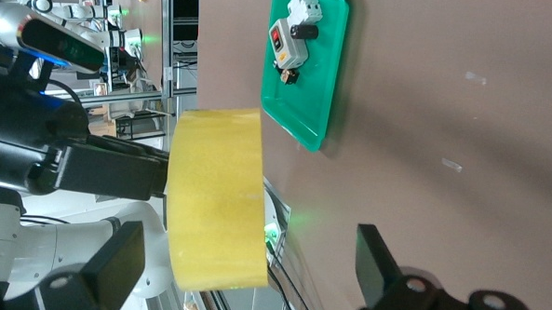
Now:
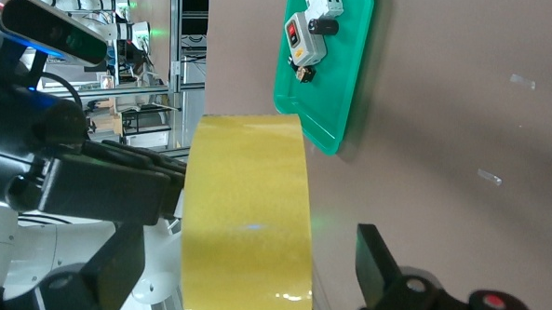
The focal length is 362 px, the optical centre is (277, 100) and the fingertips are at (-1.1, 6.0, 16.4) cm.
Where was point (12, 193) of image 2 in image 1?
[30, 177]
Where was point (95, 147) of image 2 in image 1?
[97, 139]
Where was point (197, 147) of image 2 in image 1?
[179, 134]
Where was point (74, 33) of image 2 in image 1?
[77, 44]
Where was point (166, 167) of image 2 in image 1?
[156, 155]
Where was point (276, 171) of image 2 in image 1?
[248, 154]
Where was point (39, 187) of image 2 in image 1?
[53, 171]
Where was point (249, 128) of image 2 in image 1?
[225, 118]
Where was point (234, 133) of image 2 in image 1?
[211, 122]
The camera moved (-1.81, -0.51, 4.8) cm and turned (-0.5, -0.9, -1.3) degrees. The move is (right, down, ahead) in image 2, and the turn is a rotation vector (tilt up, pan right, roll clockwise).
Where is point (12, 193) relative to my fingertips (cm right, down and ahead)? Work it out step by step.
In image 1: (30, 177)
Lens distortion: small
Without the rotation = (30, 177) rotated by (0.5, 0.9, 1.3) degrees = (37, 167)
Parallax in y = 167 - 193 = -26 px
Pixels from centre = 167 - 100 = 67 px
Depth = (focal length * move down - pixels from centre * move ahead) / parallax = (362 * (-0.51) - 67 * 4.8) / (-26) = (-184.62 - 321.6) / (-26) = -506.22 / (-26) = 19.5 cm
Right of the camera: about -14.5 cm
Down from the camera: about 5.1 cm
Offset = (right, down, depth) - fingertips = (-14.5, 5.1, 19.5) - (-1.1, 6.0, 16.4) = (-13.4, -0.9, 3.1) cm
Between the fingers? no
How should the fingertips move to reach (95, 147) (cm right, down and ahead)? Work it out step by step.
In image 1: (97, 139)
Lens distortion: small
Without the rotation = (97, 139) rotated by (0.5, 0.9, 1.3) degrees = (103, 132)
Parallax in y = 132 - 147 = -15 px
Pixels from centre = 132 - 100 = 32 px
Depth = (focal length * move down - pixels from centre * move ahead) / parallax = (362 * (-0.51) - 32 * 4.8) / (-15) = (-184.62 - 153.6) / (-15) = -338.22 / (-15) = 22.5 cm
Right of the camera: about -11.4 cm
Down from the camera: about 3.0 cm
Offset = (right, down, depth) - fingertips = (-11.4, 3.0, 22.5) - (-1.1, 6.0, 16.4) = (-10.3, -3.0, 6.1) cm
Between the fingers? no
